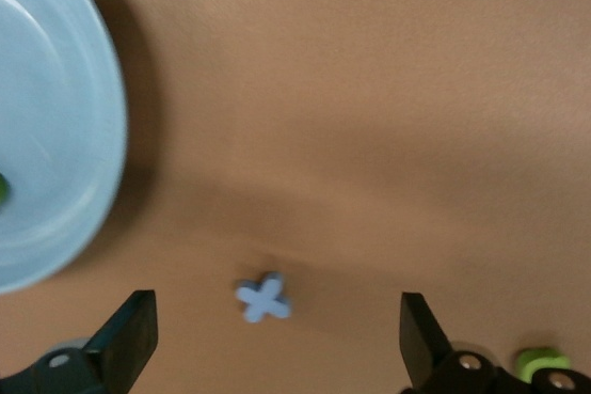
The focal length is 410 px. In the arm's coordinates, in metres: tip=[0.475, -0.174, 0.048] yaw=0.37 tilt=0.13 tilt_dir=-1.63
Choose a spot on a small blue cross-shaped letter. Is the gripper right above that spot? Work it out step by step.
Small blue cross-shaped letter: at (266, 297)
Going straight down, the gripper lands at: (290, 254)
Gap right in the picture: about -0.014 m
Gap up in the picture: about -0.022 m
Picture right, in the arm's axes = (cos(yaw), sin(yaw)) = (cos(0.37), sin(0.37)) = (0.932, 0.362)
Picture up, in the arm's axes = (-sin(yaw), cos(yaw)) = (-0.362, 0.932)
Move = gap right * picture right + gap up * picture up = -0.014 * (0.932, 0.362) + (-0.022) * (-0.362, 0.932) = (-0.005, -0.026) m
Goal = tip + move = (0.475, -0.174) + (-0.005, -0.026) = (0.470, -0.200) m
Length of the move = sqrt((-0.005)^2 + (-0.026)^2) = 0.026 m
Lined up (within 0.02 m)? 0.026 >= 0.02, so no
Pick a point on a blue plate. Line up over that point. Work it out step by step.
Blue plate: at (34, 91)
Going straight down, the gripper lands at: (290, 254)
Gap right in the picture: about -0.125 m
Gap up in the picture: about 0.088 m
Picture right, in the arm's axes = (cos(yaw), sin(yaw)) = (cos(0.37), sin(0.37)) = (0.932, 0.362)
Picture up, in the arm's axes = (-sin(yaw), cos(yaw)) = (-0.362, 0.932)
Move = gap right * picture right + gap up * picture up = -0.125 * (0.932, 0.362) + 0.088 * (-0.362, 0.932) = (-0.148, 0.037) m
Goal = tip + move = (0.475, -0.174) + (-0.148, 0.037) = (0.327, -0.137) m
Length of the move = sqrt((-0.148)^2 + 0.037^2) = 0.153 m
Already lined up (within 0.02 m)? 0.153 >= 0.02, so no
